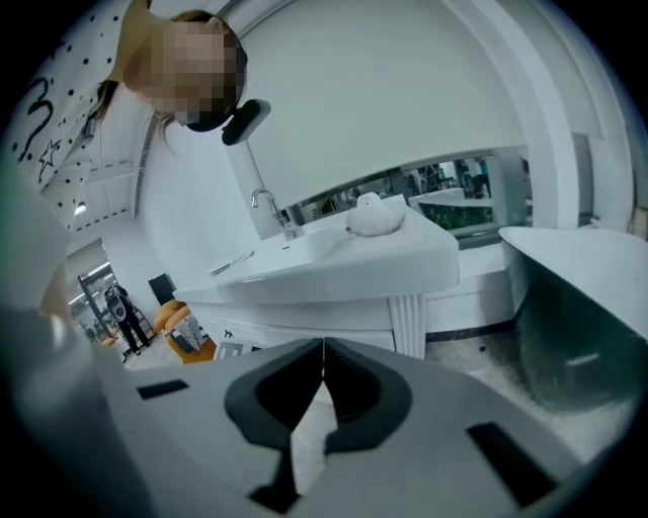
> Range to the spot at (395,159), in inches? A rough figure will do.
24 in
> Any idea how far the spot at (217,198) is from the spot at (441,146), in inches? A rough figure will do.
51 in
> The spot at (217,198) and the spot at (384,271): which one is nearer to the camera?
the spot at (384,271)
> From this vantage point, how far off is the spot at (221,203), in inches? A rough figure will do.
34 in
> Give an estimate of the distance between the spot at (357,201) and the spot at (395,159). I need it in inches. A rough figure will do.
18 in
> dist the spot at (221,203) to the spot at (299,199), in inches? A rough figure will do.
21 in
